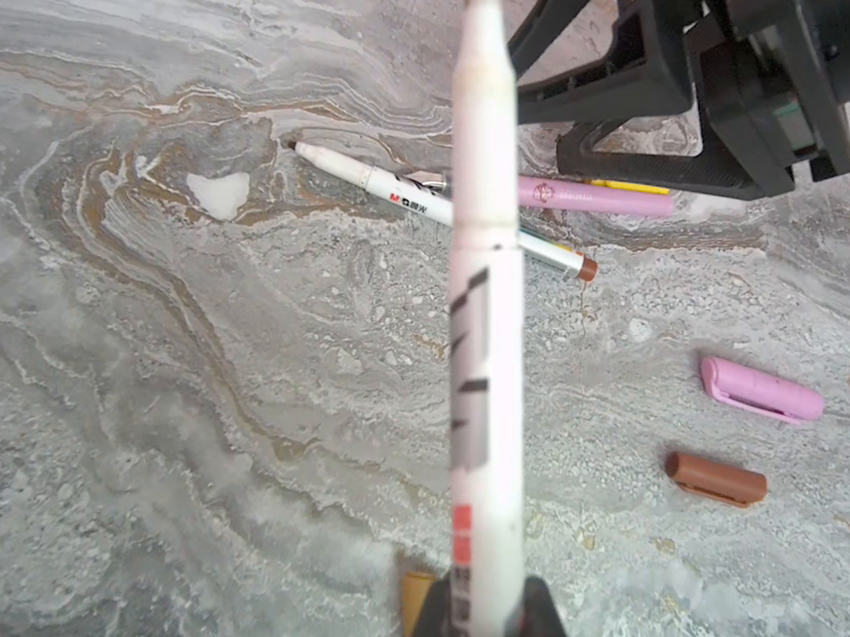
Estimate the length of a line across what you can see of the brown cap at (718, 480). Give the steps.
Physical size ≈ 4.5 cm
Opposite edges: (665, 464), (766, 495)
Size in pixels = √((766 - 665)² + (495 - 464)²) = 106 px
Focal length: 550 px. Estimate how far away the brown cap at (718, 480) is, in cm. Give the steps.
Distance = focal length × physical size / size in pixels = 550 × 4.5 / 106 = 23.3 cm
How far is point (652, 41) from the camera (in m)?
0.132
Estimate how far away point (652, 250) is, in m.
0.255
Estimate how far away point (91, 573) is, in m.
0.164
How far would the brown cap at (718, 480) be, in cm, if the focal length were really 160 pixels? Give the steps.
Distance = focal length × physical size / size in pixels = 160 × 4.5 / 106 = 6.8 cm
